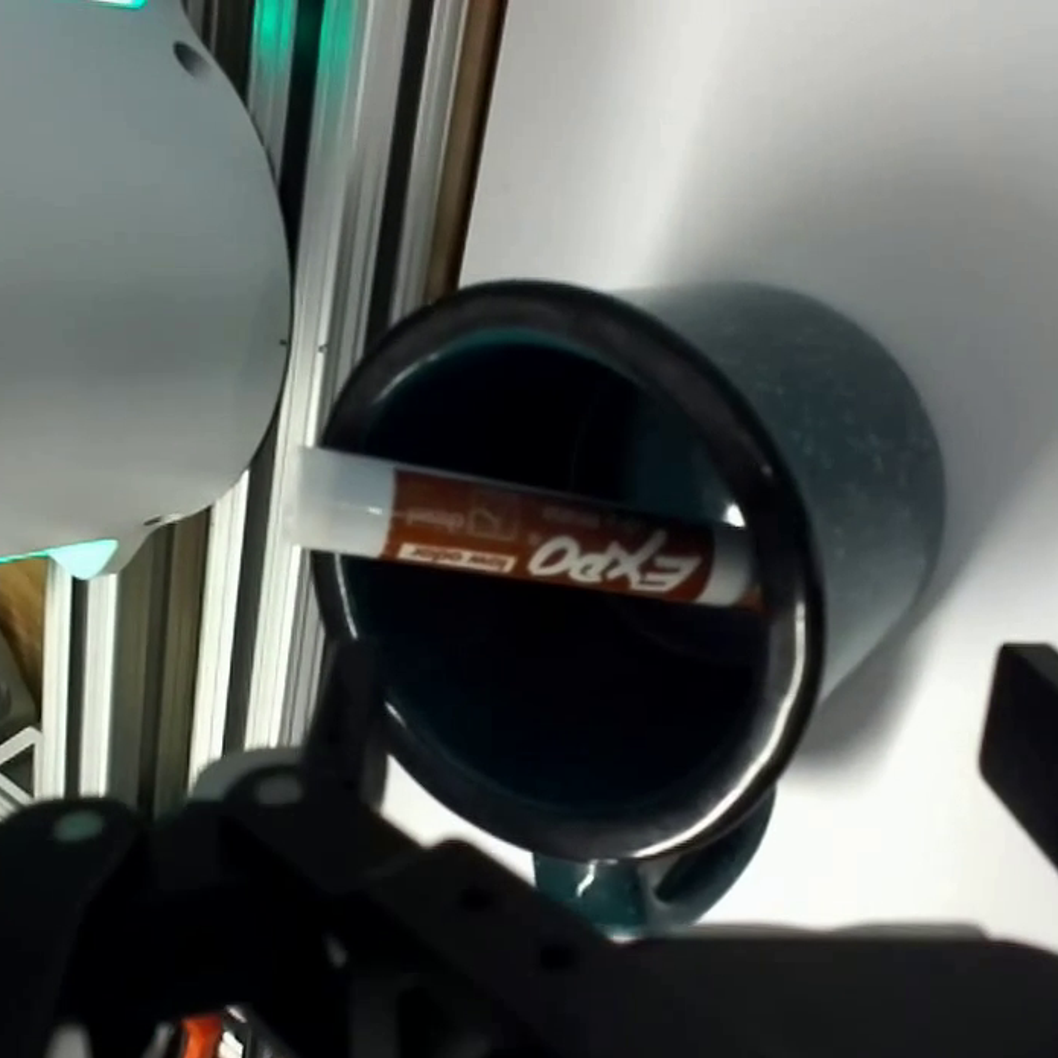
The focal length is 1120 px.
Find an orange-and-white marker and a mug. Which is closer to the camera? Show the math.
Orange-and-white marker: at (376, 507), depth ≈ 19.7 cm
Mug: at (592, 713), depth ≈ 23.6 cm
Compare the depths: 19.7 < 23.6
Closer: orange-and-white marker
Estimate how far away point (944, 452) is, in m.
0.235
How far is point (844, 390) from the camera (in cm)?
20.4
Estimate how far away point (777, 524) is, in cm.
16.5
